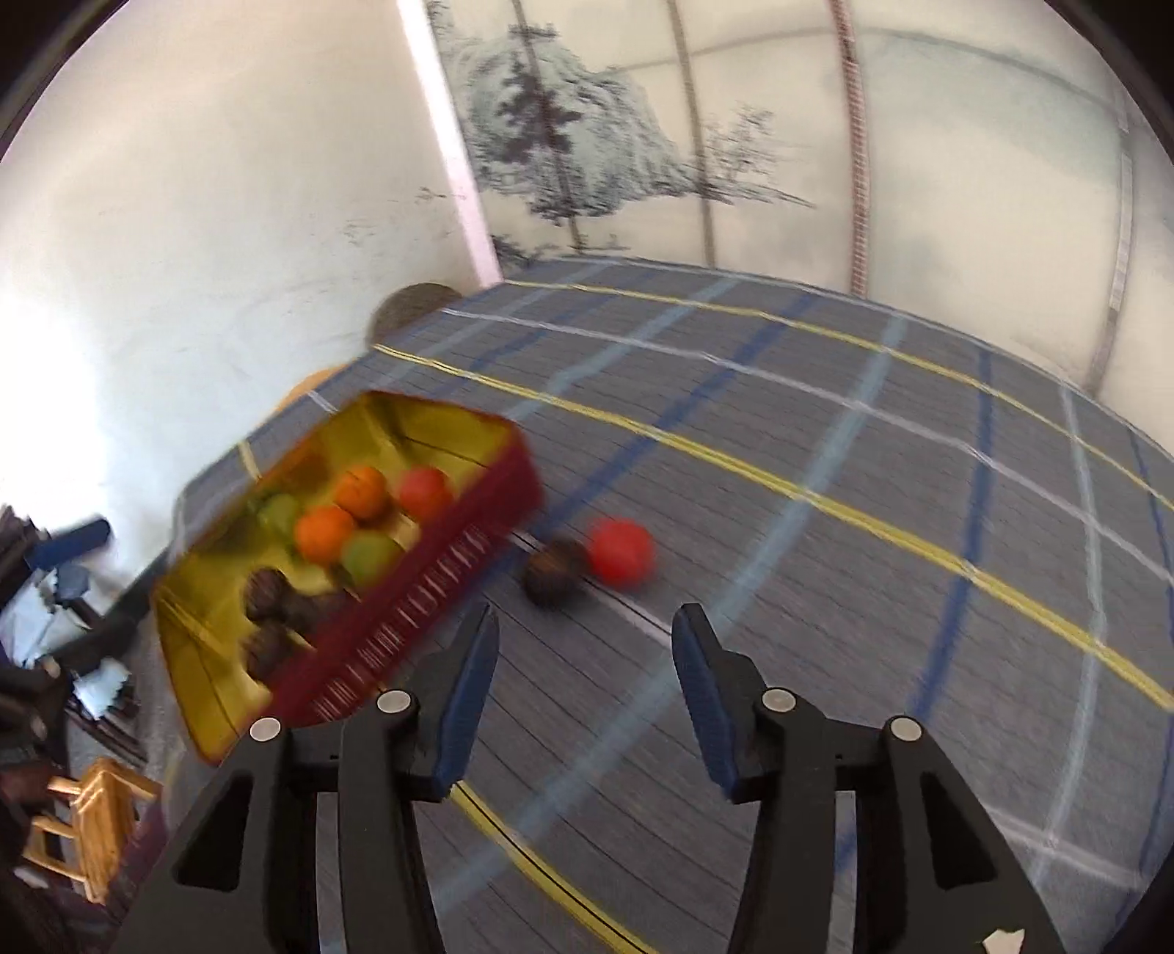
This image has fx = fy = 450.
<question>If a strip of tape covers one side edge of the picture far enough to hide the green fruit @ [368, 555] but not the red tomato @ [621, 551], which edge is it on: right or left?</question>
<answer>Left.</answer>
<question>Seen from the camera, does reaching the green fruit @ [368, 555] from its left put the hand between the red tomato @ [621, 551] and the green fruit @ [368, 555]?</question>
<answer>No.</answer>
